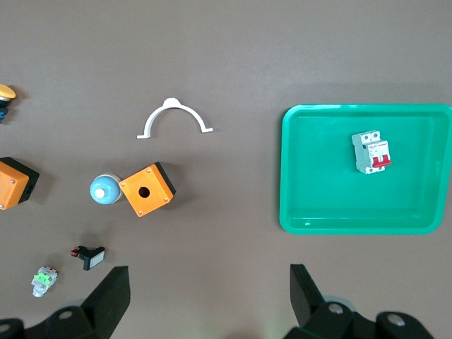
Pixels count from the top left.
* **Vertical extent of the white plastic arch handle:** 2.1 centimetres
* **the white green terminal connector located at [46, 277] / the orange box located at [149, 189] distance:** 33.6 centimetres
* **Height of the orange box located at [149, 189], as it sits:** 6.5 centimetres
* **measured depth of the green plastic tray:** 57.6 centimetres
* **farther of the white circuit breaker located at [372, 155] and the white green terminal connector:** the white green terminal connector
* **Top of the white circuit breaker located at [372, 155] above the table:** 6.4 centimetres
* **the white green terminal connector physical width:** 4.2 centimetres
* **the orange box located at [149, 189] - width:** 8.3 centimetres
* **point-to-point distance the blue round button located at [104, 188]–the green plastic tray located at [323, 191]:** 44.8 centimetres
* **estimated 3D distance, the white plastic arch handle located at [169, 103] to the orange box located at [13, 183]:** 33.8 centimetres
